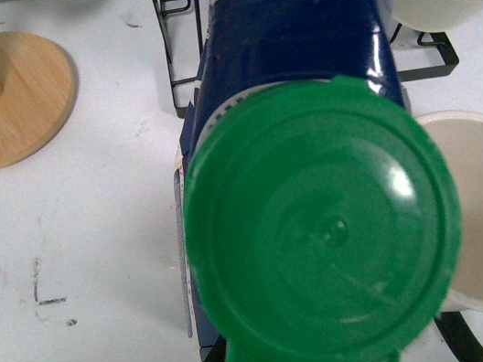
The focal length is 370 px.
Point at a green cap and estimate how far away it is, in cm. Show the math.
Position in the image: (325, 242)
Edge pixels: (185, 232), (459, 232)
Size in pixels = 459 - 185 = 274 px
Real size: about 4.2 cm
Depth = focal length * real size / size in pixels = 370 * 4.2 / 274 = 5.7 cm
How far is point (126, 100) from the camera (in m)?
0.288
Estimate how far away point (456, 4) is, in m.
0.203
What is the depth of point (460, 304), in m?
0.149
